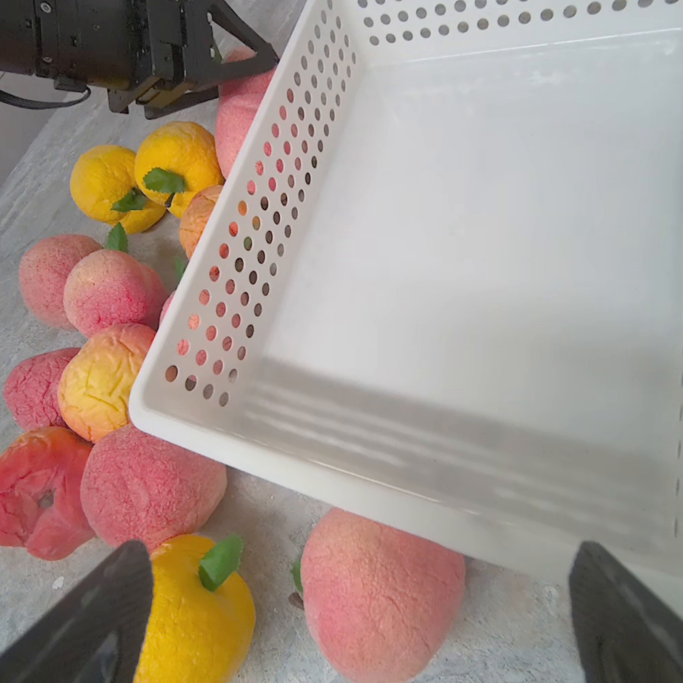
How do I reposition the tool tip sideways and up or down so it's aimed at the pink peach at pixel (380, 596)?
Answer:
It needs 0.3in to the right and 3.5in down.
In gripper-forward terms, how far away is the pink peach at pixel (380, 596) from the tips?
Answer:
I'd say 1.9in.
